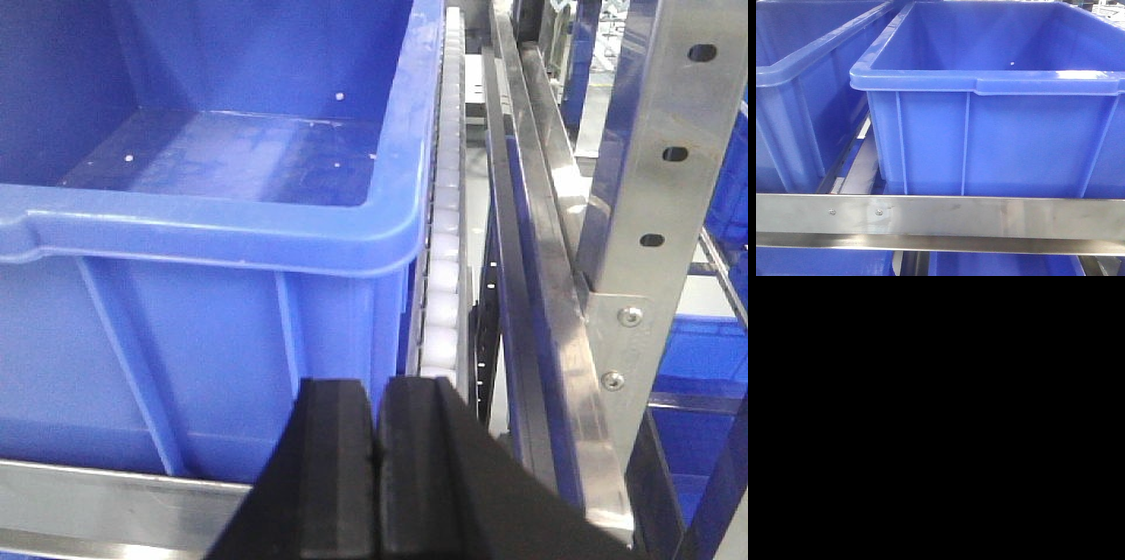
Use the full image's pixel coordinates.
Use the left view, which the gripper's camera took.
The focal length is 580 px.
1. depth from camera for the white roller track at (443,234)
0.350 m
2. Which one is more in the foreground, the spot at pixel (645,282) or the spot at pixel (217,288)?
The spot at pixel (217,288)
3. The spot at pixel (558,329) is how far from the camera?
0.354 m
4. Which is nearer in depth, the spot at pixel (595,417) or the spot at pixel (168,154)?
The spot at pixel (595,417)
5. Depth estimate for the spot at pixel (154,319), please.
0.215 m
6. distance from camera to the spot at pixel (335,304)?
0.196 m
